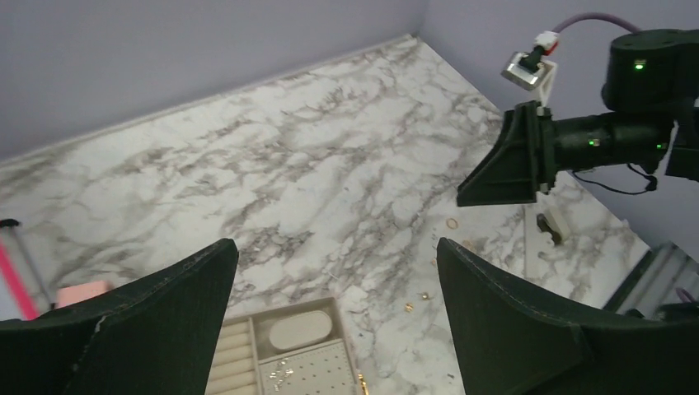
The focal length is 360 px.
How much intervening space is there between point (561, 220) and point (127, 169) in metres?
0.749

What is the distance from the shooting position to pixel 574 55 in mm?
689

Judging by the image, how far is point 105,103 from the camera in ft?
1.805

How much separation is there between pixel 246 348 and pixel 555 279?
52.1cm

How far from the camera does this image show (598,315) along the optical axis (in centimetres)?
7.1

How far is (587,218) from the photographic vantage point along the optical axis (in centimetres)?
71.0

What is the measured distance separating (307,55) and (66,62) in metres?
0.415

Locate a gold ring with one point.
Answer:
[452, 223]

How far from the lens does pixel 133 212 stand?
51.9 centimetres

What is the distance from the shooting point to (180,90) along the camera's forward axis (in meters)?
0.619

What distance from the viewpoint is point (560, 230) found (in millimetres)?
641

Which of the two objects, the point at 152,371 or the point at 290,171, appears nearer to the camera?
the point at 152,371

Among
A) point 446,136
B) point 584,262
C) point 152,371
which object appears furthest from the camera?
point 446,136

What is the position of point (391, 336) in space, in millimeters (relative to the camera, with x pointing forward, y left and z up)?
(506, -56, -191)

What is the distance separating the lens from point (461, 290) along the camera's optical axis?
0.384ft

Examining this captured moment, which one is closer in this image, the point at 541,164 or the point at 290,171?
the point at 541,164

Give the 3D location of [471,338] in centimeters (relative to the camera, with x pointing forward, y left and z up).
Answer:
(10.8, -3.6, -4.2)

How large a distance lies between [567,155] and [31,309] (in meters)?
0.452
